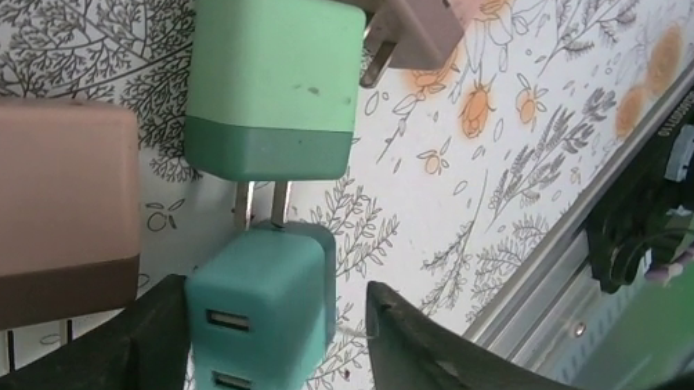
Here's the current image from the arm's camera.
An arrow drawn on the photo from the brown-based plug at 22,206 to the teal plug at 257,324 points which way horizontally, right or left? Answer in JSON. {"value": "right"}
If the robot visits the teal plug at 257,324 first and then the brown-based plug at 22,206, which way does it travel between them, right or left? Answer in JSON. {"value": "left"}
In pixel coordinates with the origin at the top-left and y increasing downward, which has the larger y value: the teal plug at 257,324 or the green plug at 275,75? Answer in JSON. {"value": "the teal plug"}
